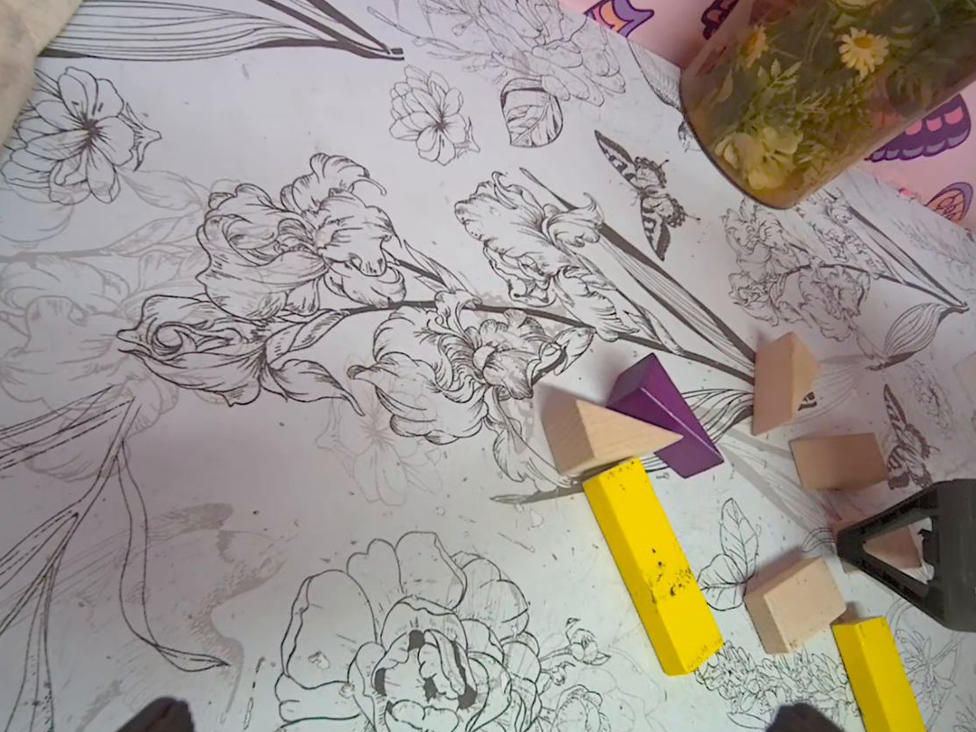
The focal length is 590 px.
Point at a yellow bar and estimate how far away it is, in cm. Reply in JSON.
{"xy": [633, 522], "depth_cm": 27.9}
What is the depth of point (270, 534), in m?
0.217
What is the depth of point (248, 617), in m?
0.203
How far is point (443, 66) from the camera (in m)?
0.361
